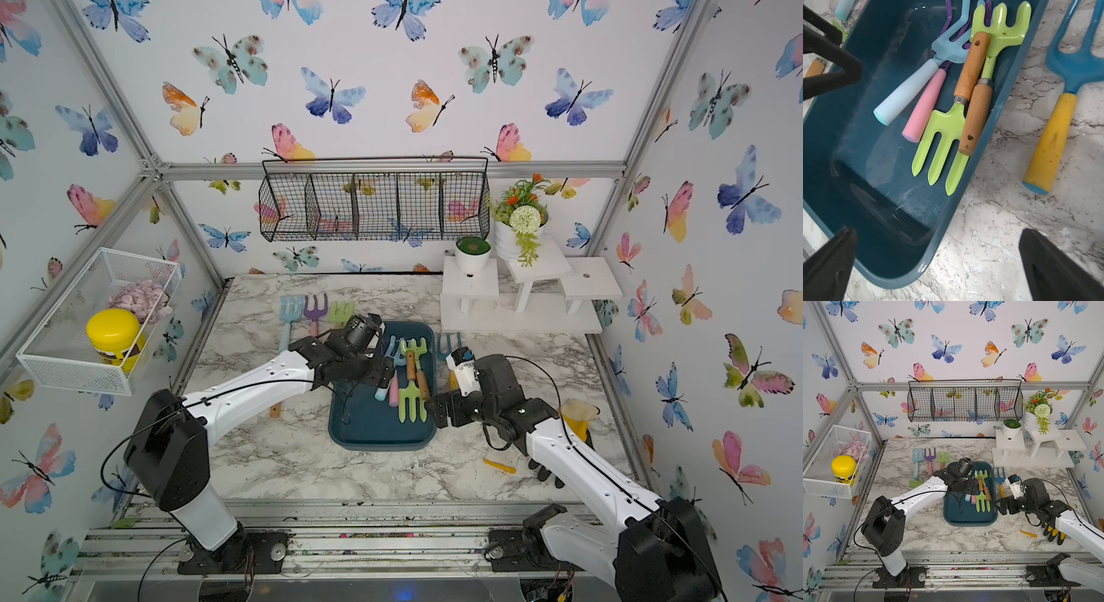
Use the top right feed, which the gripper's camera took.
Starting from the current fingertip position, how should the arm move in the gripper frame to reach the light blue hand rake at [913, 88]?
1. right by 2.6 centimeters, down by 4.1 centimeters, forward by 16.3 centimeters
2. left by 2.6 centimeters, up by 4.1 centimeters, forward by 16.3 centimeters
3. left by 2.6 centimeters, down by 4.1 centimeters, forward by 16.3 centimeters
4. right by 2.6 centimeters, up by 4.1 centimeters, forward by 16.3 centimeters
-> 2
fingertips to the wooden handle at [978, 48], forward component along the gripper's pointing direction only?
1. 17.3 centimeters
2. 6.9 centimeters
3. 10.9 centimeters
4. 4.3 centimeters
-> 1
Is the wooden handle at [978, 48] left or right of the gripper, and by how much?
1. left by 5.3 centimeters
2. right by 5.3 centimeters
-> 2
